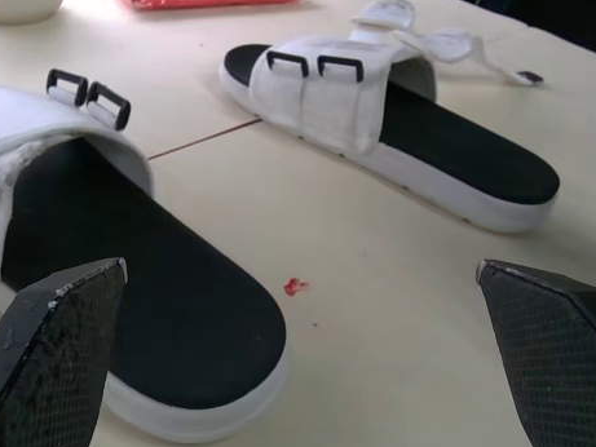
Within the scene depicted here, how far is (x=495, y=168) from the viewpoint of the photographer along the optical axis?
0.332m

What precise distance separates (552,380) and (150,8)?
52.8 centimetres

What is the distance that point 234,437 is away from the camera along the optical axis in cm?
18.7

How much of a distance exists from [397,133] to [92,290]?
288mm

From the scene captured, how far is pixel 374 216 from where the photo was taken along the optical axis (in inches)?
12.11

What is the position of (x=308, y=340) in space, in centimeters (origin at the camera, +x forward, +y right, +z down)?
(22.9, 0.4, 5.3)

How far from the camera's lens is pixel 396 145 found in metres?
0.330

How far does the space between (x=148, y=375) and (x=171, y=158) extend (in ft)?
0.566

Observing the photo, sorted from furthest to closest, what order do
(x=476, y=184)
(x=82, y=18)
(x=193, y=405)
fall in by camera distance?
1. (x=82, y=18)
2. (x=476, y=184)
3. (x=193, y=405)

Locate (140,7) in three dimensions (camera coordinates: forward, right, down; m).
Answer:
(0.501, -0.158, -0.217)

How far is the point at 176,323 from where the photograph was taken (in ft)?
0.646

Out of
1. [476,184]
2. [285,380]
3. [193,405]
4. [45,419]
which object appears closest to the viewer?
[45,419]

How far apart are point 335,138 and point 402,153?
0.046 metres

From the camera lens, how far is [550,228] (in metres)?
0.331

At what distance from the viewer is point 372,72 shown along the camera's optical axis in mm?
316

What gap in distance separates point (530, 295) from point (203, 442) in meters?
0.134

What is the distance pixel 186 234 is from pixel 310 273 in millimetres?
68

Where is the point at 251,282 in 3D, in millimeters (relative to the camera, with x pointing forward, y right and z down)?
(216, -20, 25)

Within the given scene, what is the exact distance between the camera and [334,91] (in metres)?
0.330

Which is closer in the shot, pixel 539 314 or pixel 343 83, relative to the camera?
pixel 539 314

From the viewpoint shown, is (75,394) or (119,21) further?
(119,21)

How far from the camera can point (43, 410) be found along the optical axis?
0.198 ft

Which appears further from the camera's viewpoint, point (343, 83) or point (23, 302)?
point (343, 83)
